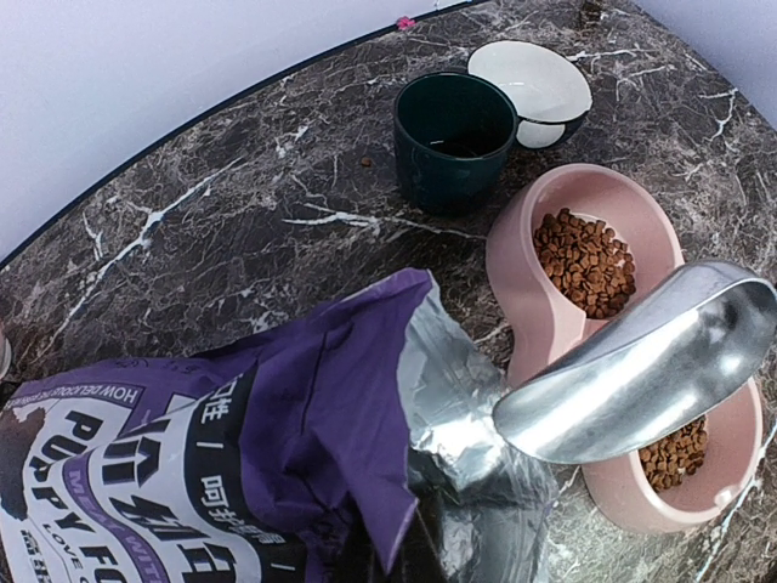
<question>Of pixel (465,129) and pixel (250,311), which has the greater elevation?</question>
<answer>Pixel (465,129)</answer>
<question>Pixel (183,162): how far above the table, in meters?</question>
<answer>0.000 m</answer>
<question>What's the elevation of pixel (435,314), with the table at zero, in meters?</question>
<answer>0.151 m</answer>
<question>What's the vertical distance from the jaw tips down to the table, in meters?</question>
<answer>0.189 m</answer>
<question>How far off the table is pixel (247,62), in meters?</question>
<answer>0.017 m</answer>
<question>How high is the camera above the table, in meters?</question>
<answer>0.294 m</answer>
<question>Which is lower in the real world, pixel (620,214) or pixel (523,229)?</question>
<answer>Pixel (620,214)</answer>
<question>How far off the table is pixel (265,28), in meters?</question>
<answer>0.048 m</answer>
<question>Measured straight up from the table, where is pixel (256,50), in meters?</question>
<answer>0.028 m</answer>
